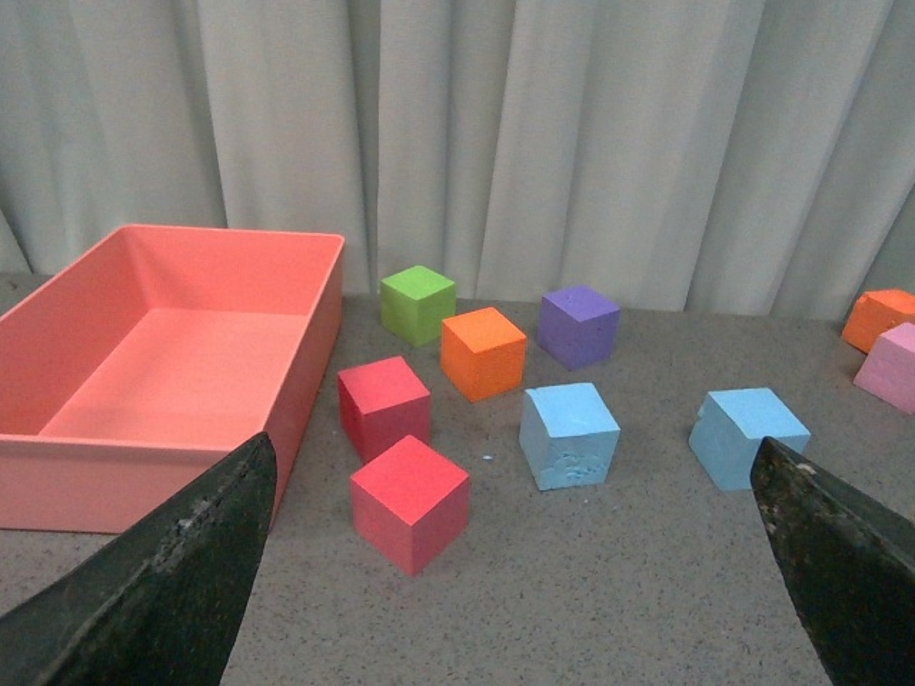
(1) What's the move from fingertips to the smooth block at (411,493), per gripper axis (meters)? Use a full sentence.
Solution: That's 0.040 metres to the left, 0.204 metres down and 0.201 metres forward.
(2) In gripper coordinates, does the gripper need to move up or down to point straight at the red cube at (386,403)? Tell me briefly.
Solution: Shift down.
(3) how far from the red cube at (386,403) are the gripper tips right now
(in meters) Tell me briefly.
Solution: Distance is 0.357 metres.
